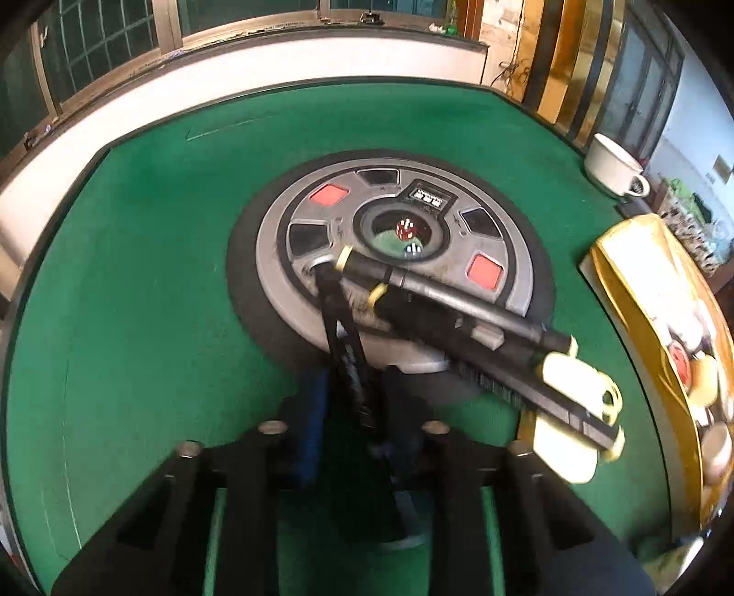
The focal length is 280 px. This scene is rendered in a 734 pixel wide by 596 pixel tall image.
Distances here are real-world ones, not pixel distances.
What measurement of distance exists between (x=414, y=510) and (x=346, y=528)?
3.0 centimetres

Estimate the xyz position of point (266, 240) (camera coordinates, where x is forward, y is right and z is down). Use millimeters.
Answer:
(175, -56, -40)

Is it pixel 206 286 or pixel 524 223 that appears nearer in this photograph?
pixel 206 286

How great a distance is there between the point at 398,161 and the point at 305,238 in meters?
0.126

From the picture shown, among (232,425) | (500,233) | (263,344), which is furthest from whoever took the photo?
(500,233)

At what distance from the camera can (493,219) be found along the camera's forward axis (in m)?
0.193

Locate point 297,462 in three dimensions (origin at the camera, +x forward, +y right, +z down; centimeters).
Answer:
(6.6, -1.5, 4.3)

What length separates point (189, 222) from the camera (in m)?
0.190

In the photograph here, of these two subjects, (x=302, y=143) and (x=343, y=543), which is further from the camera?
(x=302, y=143)

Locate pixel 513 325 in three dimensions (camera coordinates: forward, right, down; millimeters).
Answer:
(131, 84, 13)

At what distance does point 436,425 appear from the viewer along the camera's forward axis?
78 millimetres

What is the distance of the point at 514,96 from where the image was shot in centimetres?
105.8

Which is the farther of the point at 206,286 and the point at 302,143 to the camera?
the point at 302,143

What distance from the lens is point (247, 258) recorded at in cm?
16.7

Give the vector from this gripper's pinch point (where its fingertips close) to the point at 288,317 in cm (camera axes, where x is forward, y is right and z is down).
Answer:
(1.4, -3.3, -2.6)

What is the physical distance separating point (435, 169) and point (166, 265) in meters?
0.233

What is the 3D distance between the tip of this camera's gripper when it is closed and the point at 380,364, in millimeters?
14

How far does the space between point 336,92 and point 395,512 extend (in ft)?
1.647

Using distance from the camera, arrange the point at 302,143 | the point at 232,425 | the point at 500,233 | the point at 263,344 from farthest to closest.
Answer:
the point at 302,143 → the point at 500,233 → the point at 263,344 → the point at 232,425

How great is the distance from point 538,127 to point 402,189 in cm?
40.0

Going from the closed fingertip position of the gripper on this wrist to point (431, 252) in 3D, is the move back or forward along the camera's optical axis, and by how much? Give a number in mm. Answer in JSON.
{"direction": "forward", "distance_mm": 40}

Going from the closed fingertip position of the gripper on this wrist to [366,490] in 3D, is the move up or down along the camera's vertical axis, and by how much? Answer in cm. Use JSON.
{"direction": "down", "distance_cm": 4.6}

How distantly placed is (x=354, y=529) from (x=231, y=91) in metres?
1.227

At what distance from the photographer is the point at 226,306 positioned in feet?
0.492

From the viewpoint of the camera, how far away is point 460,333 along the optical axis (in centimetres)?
12.0

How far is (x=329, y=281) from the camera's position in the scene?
0.481ft

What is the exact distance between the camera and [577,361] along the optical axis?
0.113 meters
